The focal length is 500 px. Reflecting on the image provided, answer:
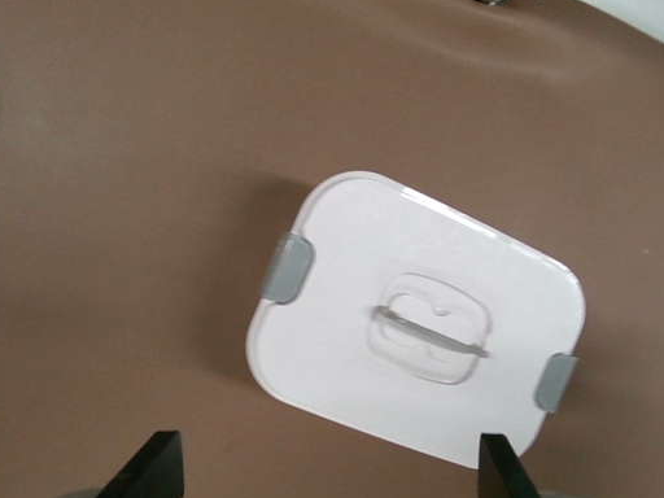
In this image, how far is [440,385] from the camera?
1.629 feet

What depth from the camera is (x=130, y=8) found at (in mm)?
587

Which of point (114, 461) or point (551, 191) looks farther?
point (551, 191)

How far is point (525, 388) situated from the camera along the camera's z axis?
0.51 meters

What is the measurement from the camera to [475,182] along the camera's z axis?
0.65m

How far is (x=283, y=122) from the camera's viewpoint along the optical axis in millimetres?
617

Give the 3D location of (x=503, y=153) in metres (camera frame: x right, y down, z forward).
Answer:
(0.228, -0.126, 0.659)

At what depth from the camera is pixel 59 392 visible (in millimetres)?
590

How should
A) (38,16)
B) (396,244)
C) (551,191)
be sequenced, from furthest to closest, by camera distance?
(551,191), (38,16), (396,244)

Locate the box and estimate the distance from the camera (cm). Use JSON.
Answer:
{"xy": [418, 319], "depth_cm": 49.1}

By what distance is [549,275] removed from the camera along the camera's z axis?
512mm

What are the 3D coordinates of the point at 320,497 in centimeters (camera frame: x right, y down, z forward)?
(-1.4, 32.2, 63.7)

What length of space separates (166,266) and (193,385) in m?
0.15

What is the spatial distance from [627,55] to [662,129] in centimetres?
11.6

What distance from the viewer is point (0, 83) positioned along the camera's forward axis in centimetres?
57.2

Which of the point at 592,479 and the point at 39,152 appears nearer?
the point at 39,152

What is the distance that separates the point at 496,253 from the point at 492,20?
1.089ft

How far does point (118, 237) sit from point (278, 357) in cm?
25.7
